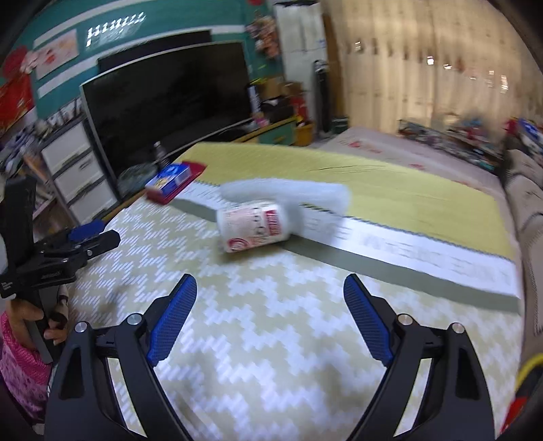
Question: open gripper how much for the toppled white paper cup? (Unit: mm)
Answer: 45 mm

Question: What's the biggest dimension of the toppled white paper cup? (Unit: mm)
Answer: 68 mm

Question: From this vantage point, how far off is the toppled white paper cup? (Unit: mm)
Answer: 198 mm

